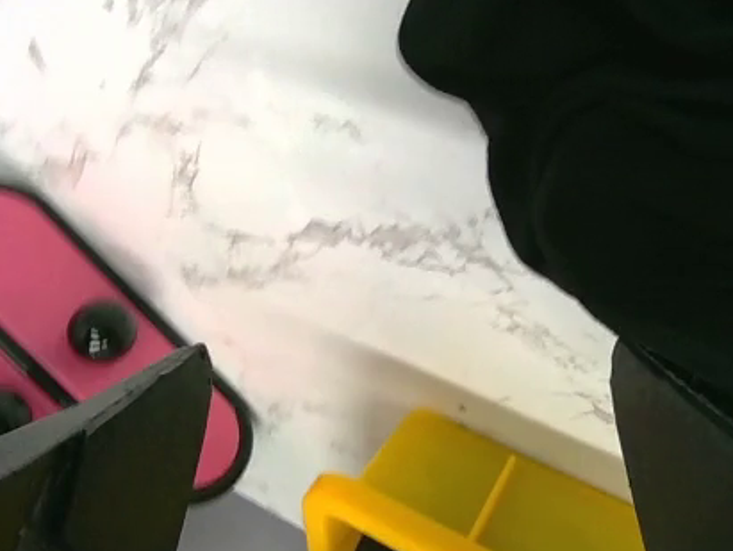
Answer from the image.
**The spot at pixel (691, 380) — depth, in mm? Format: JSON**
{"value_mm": 112}

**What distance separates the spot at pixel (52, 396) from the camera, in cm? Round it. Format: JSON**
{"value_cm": 32}

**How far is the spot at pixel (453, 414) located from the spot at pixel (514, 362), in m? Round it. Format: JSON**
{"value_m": 0.05}

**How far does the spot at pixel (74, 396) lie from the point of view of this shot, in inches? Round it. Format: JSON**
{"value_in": 13}

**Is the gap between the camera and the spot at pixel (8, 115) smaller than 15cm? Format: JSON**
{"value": false}

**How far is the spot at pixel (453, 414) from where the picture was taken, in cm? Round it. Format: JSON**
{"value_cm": 29}

